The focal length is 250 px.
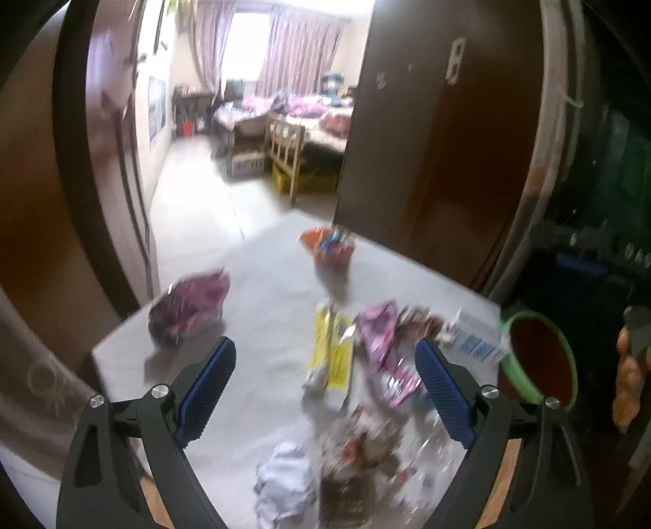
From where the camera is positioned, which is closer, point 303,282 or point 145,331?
point 145,331

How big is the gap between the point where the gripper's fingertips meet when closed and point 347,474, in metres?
0.166

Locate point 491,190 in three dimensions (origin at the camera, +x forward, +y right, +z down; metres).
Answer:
(0.425, 0.358, -0.176)

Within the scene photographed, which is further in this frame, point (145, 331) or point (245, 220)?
point (245, 220)

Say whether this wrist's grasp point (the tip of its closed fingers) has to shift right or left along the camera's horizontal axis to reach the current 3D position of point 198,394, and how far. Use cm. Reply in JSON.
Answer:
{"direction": "left", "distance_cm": 4.2}

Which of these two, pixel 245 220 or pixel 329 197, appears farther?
pixel 329 197

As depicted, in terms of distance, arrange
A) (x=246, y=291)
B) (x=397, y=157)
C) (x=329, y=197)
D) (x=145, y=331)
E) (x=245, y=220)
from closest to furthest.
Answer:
(x=145, y=331) < (x=246, y=291) < (x=397, y=157) < (x=245, y=220) < (x=329, y=197)

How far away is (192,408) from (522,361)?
0.533 m

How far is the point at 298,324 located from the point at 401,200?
2.243 feet

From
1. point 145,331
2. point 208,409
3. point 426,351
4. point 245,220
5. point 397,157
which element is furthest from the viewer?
point 245,220

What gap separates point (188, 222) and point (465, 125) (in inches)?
58.12

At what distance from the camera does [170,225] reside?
51.55 inches

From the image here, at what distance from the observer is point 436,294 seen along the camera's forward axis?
0.453 metres

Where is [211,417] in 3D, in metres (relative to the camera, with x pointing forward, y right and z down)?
(0.235, -0.131, 0.168)

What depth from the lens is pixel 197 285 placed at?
28.2cm

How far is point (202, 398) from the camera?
71 millimetres

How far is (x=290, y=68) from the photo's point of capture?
3.355 metres

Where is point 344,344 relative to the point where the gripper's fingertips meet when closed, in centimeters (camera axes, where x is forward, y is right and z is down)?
(18.9, 2.8, 5.9)

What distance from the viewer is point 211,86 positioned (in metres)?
3.039

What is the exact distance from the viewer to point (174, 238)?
121.9 centimetres

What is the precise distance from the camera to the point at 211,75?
2897mm

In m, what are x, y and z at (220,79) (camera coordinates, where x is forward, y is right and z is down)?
(3.018, -1.752, -3.276)

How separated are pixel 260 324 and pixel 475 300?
426mm

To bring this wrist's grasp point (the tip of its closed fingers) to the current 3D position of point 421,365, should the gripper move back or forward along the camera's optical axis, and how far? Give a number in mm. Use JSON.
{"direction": "back", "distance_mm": 30}

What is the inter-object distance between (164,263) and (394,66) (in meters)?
1.335

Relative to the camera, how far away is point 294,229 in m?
0.549

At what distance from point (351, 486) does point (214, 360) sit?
221 mm
